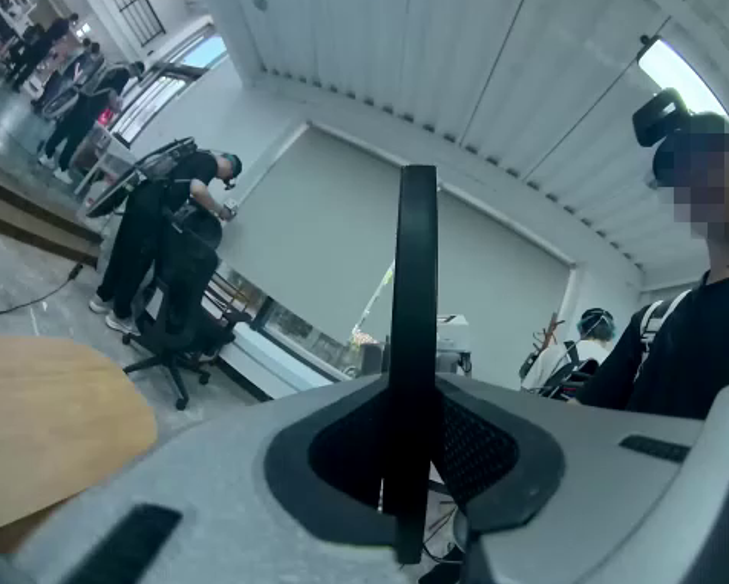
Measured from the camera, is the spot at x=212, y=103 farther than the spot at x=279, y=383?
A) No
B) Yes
B

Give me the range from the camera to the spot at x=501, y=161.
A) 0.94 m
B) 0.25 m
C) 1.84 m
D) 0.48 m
C

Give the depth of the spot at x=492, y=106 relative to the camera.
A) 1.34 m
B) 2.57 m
A

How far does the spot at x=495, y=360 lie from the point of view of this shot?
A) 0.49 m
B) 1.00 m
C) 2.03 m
C

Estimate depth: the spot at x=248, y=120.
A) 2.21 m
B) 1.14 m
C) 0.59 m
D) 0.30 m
A

